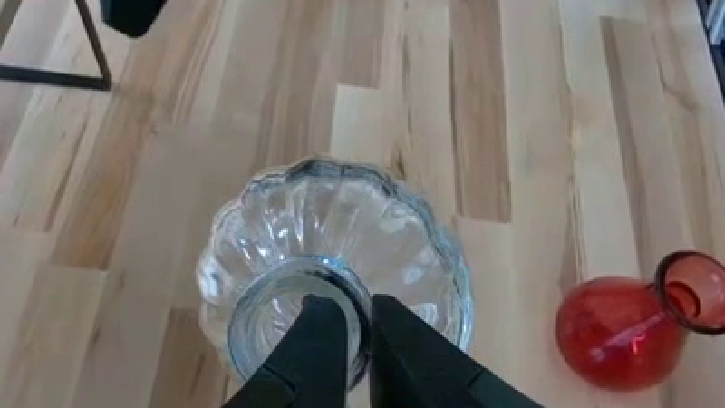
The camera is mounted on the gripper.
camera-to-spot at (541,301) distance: 40.0 centimeters
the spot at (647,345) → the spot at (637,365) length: 1.6 centimeters
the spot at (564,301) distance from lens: 38.0 centimeters
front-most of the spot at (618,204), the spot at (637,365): the spot at (637,365)
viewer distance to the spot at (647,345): 33.3 centimeters
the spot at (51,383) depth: 32.5 centimeters
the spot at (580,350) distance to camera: 36.0 centimeters
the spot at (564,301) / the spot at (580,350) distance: 3.3 centimeters
